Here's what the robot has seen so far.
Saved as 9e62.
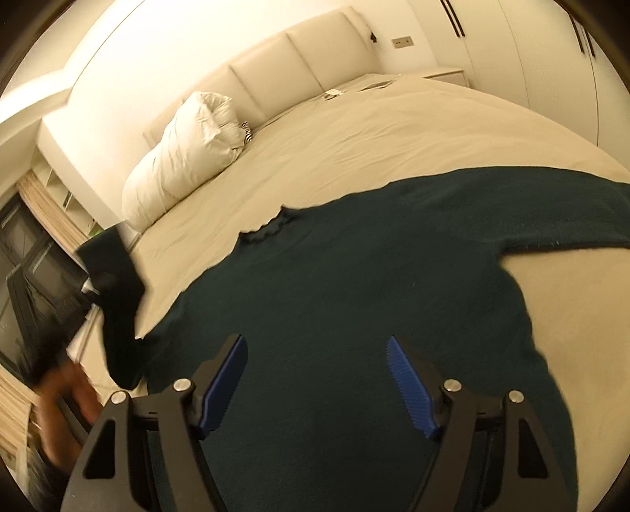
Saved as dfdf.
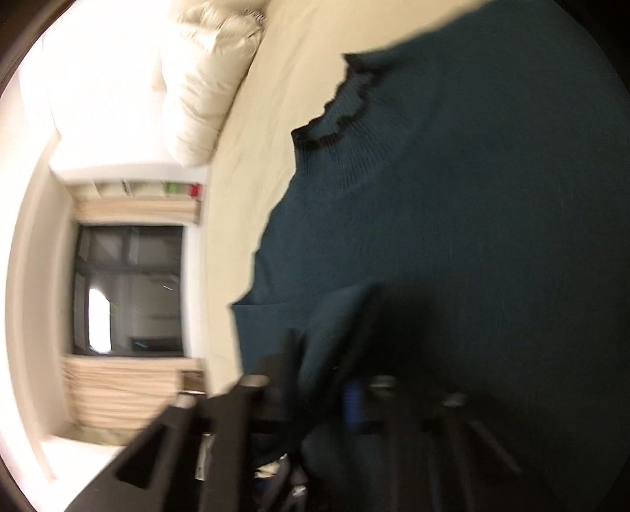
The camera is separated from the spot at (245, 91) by 574 mm.
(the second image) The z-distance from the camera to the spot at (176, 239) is 2323 mm.
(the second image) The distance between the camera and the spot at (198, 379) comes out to 1900 mm.
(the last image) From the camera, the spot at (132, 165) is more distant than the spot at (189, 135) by 586 mm.
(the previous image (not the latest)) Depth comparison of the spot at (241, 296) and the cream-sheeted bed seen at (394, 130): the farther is the cream-sheeted bed seen at (394, 130).
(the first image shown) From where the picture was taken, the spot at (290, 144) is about 706 mm away.
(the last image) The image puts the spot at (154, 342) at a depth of 2021 mm.
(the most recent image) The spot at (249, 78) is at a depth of 547 mm.
